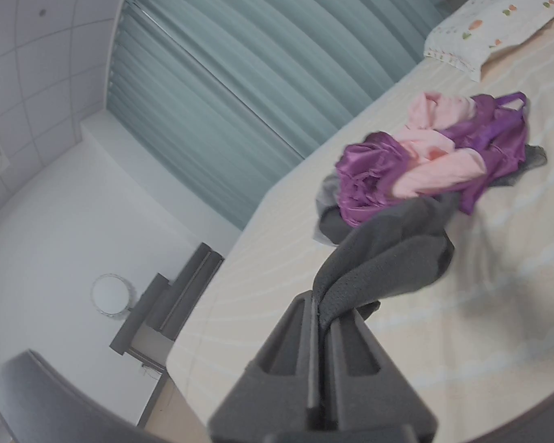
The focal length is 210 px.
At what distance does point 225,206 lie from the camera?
284.5 centimetres

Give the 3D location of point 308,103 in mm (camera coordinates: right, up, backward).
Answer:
(217, 891, -1432)

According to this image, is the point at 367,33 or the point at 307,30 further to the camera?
the point at 307,30

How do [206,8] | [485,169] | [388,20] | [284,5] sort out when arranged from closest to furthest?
1. [485,169]
2. [388,20]
3. [284,5]
4. [206,8]

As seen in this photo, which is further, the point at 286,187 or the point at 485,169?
the point at 286,187

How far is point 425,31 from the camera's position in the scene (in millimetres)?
746

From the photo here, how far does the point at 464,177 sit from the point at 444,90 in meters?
0.432

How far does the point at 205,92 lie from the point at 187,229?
1.697 meters

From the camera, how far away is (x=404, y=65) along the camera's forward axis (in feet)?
3.133

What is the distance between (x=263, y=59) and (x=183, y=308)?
8.597 feet

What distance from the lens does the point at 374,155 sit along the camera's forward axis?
0.939ft

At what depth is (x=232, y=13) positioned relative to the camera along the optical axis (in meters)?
1.095

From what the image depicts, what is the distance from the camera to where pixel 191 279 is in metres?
2.562

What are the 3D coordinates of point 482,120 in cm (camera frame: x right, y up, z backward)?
(30.9, 14.5, -20.0)

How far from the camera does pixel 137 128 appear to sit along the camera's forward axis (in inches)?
96.26

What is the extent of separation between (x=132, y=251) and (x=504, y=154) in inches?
126.89

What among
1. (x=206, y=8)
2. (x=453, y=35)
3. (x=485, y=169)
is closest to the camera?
(x=485, y=169)

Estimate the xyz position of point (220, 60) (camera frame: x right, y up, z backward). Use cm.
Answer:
(-52.2, 127.4, -141.3)

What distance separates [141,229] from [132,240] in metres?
0.198

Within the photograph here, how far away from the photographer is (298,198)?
3.019ft

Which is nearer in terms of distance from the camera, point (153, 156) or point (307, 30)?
point (307, 30)

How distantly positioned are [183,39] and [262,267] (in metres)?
1.967

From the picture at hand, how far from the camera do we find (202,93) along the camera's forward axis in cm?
170.1
